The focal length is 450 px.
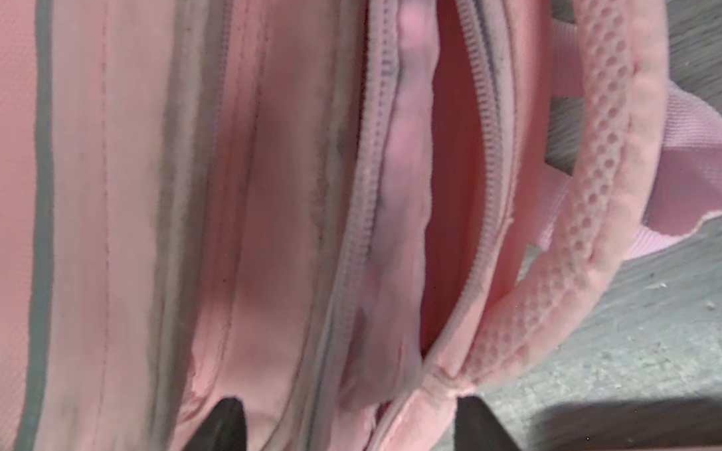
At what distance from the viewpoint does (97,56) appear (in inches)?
3.98

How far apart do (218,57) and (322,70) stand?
23 millimetres

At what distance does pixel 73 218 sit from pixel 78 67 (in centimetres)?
3.6

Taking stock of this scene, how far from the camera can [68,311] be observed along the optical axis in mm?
120

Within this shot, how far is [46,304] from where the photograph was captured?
4.90 inches

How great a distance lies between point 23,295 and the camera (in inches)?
4.65

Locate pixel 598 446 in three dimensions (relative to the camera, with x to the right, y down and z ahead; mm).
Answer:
(87, 75, 178)

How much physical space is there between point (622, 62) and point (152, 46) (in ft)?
0.34

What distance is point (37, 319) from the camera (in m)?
0.13

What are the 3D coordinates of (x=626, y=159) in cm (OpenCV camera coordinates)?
(5.9, -1.4, 10.2)

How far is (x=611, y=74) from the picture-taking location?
9.9 centimetres

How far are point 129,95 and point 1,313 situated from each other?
70 millimetres

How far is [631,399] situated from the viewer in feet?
0.57

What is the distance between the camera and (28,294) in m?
0.12

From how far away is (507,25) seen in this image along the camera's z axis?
0.10 m

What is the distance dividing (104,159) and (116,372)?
0.05m

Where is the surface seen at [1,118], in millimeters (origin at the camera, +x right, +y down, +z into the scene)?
(-94, -26, 111)
